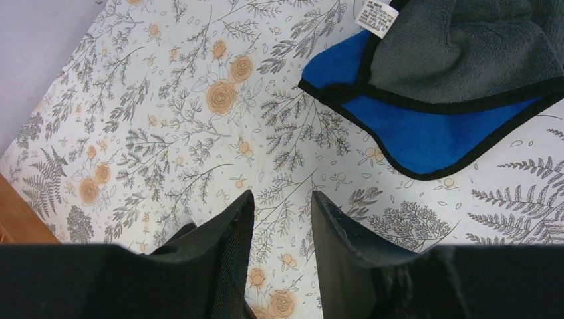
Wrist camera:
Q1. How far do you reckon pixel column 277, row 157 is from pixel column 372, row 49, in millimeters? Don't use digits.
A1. one hundred forty-one millimetres

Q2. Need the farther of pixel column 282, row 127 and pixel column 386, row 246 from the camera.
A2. pixel column 282, row 127

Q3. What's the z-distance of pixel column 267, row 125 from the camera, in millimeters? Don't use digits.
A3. three hundred ten millimetres

